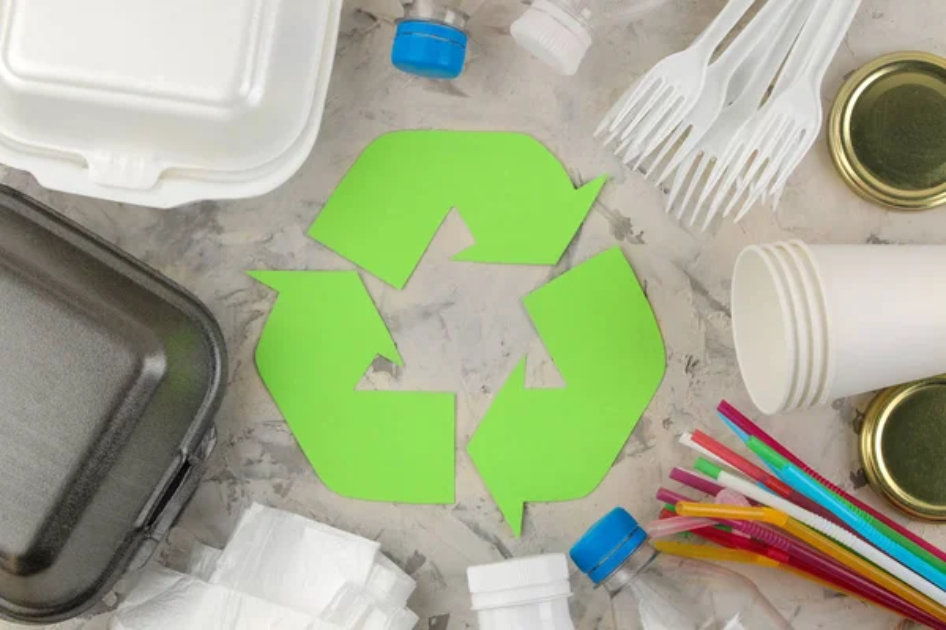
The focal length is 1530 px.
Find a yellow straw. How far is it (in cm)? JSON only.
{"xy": [744, 559], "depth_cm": 65.8}
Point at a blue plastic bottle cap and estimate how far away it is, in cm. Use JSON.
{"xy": [607, 545], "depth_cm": 61.4}
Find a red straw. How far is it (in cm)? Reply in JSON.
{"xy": [763, 478], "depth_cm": 64.5}
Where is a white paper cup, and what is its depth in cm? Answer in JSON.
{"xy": [763, 331], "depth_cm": 65.2}
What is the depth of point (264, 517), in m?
0.673
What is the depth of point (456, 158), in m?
0.686
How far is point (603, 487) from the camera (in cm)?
68.1
